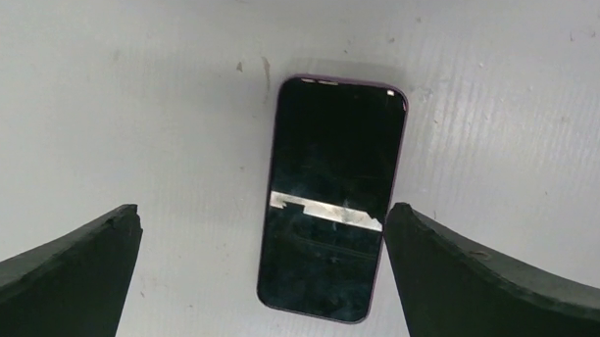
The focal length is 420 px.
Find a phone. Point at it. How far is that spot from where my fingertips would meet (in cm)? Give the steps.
Where the fingertips would meet: pixel (264, 212), depth ≈ 14.9 cm
Phone: pixel (332, 200), depth ≈ 24.7 cm
Ahead = object depth − fingertip depth = 24.7 − 14.9 = 9.8 cm
Right of the fingertips ≈ 3.9 cm
Down from the fingertips ≈ 0.5 cm
Distance = √(ahead² + right² + down²) = √(9.8² + 3.9² + 0.5²) = 10.6 cm
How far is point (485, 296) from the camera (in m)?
0.093
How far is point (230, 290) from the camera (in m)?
0.281
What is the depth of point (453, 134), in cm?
23.2
